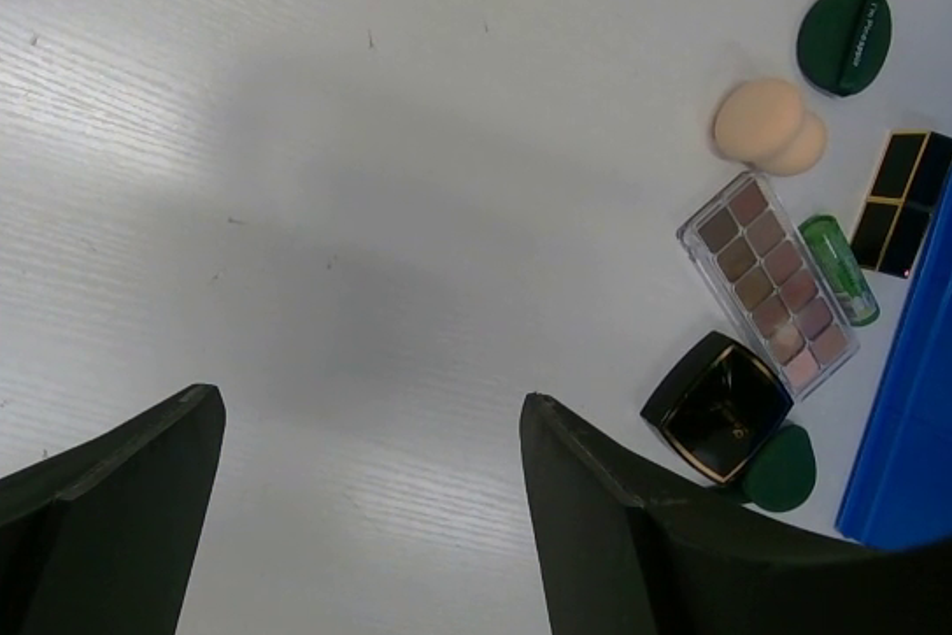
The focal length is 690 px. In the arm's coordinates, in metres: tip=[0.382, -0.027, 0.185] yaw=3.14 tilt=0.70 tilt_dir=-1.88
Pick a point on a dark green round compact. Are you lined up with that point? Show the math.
Dark green round compact: pixel (844, 41)
Going straight down, the gripper lands at: (288, 282)
Offset right in the picture ~ 0.274 m
Offset up in the picture ~ 0.114 m
Picture right, in the arm's axes = (cos(yaw), sin(yaw)) = (cos(3.14), sin(3.14)) = (-1.000, 0.002)
Picture up, in the arm's axes = (-sin(yaw), cos(yaw)) = (-0.002, -1.000)
Move = offset right * picture right + offset up * picture up = 0.274 * (-1.000, 0.002) + 0.114 * (-0.002, -1.000) = (-0.274, -0.113) m
Goal = tip + move = (0.382, -0.027) + (-0.274, -0.113) = (0.108, -0.140) m
Distance to move = sqrt((-0.274)**2 + (-0.113)**2) = 0.296 m
Lined up (within 0.02 m)? 0.296 >= 0.02, so no
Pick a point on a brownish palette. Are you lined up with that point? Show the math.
Brownish palette: pixel (747, 249)
Going straight down, the gripper lands at: (288, 282)
Offset right in the picture ~ 0.237 m
Offset up in the picture ~ 0.010 m
Picture right, in the arm's axes = (cos(yaw), sin(yaw)) = (cos(3.14), sin(3.14)) = (-1.000, 0.002)
Picture up, in the arm's axes = (-sin(yaw), cos(yaw)) = (-0.002, -1.000)
Move = offset right * picture right + offset up * picture up = 0.237 * (-1.000, 0.002) + 0.010 * (-0.002, -1.000) = (-0.237, -0.010) m
Goal = tip + move = (0.382, -0.027) + (-0.237, -0.010) = (0.145, -0.037) m
Distance to move = sqrt((-0.237)**2 + (-0.010)**2) = 0.237 m
Lined up (within 0.02 m)? 0.237 >= 0.02, so no
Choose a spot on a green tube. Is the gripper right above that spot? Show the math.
Green tube: pixel (821, 232)
Going straight down, the gripper lands at: (288, 282)
Offset right in the picture ~ 0.275 m
Offset up in the picture ~ 0.020 m
Picture right, in the arm's axes = (cos(yaw), sin(yaw)) = (cos(3.14), sin(3.14)) = (-1.000, 0.002)
Picture up, in the arm's axes = (-sin(yaw), cos(yaw)) = (-0.002, -1.000)
Move = offset right * picture right + offset up * picture up = 0.275 * (-1.000, 0.002) + 0.020 * (-0.002, -1.000) = (-0.275, -0.019) m
Goal = tip + move = (0.382, -0.027) + (-0.275, -0.019) = (0.107, -0.046) m
Distance to move = sqrt((-0.275)**2 + (-0.019)**2) = 0.276 m
Lined up (within 0.02 m)? 0.276 >= 0.02, so no
